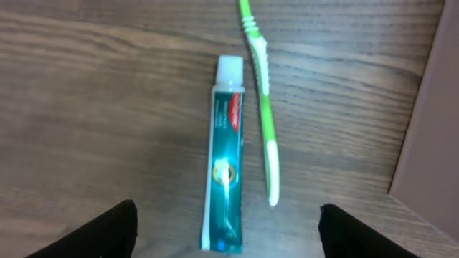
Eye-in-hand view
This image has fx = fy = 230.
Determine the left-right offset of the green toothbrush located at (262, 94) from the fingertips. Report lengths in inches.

Maybe 0.9 in right.

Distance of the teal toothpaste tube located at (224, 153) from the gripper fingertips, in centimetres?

It's 5.9 cm.

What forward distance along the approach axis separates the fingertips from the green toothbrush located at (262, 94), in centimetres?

Around 8.1 cm forward.

